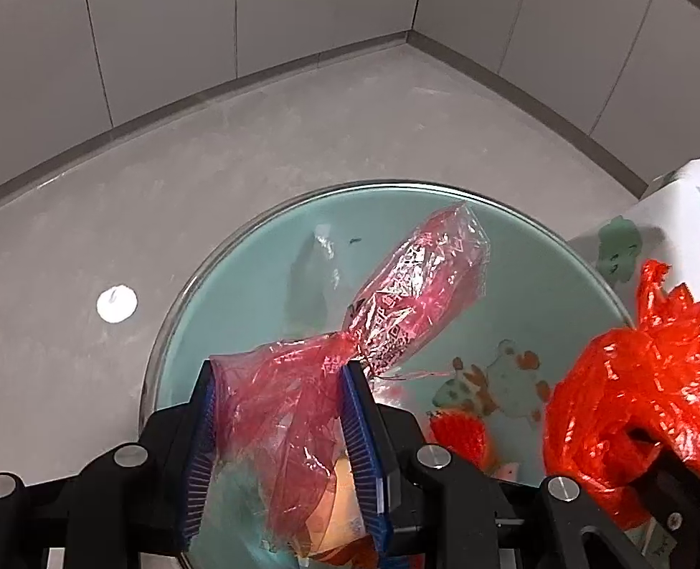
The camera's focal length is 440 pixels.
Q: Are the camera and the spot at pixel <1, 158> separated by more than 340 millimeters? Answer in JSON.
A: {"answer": true}
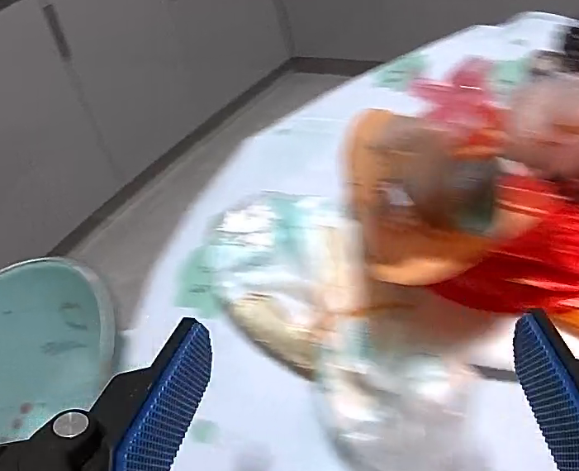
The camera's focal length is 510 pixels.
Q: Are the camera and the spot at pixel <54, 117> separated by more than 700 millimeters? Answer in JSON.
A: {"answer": true}
